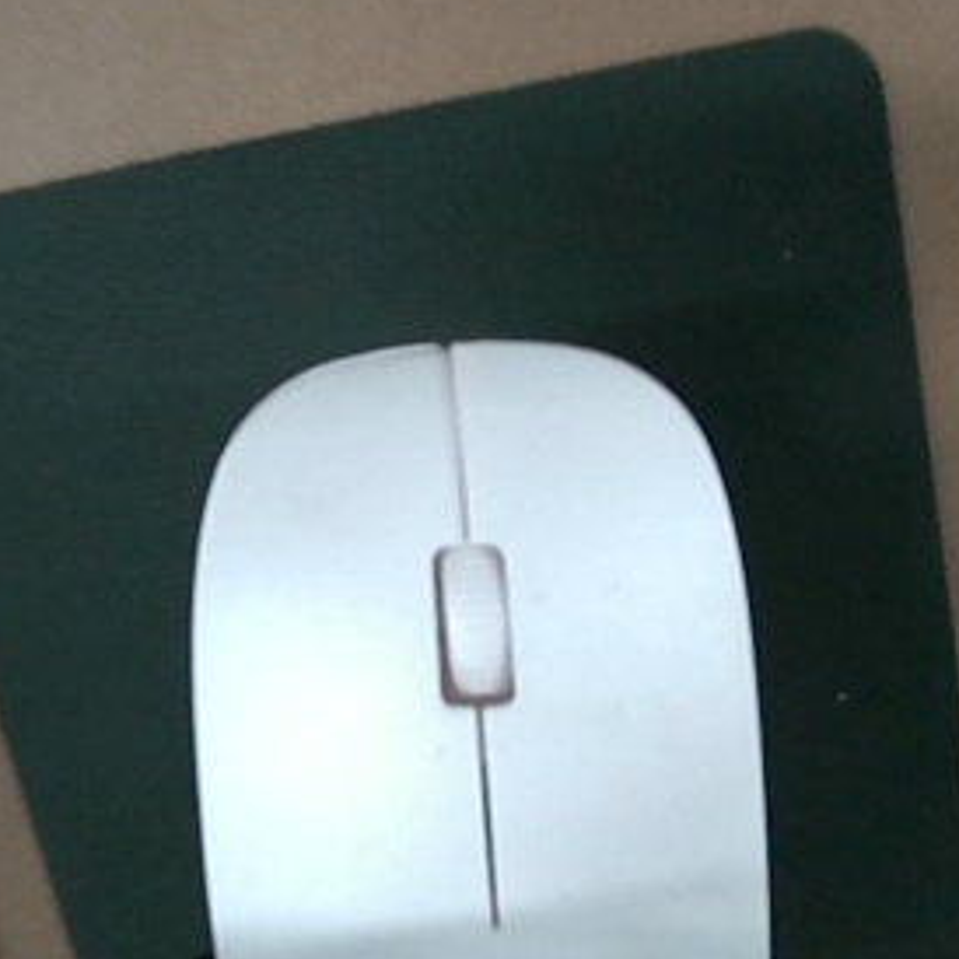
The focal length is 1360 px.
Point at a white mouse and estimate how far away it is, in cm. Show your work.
Position in the image: (484, 813)
Edge pixels: (205, 838), (761, 804)
Size in pixels = √((761 − 205)² + (838 − 804)²) = 557 px
Actual size ≈ 5.7 cm
Depth = focal length × actual size ÷ size in pixels = 1360 × 5.7 ÷ 557 = 13.9 cm
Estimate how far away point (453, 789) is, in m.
0.138
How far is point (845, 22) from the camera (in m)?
0.207
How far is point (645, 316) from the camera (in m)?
0.217
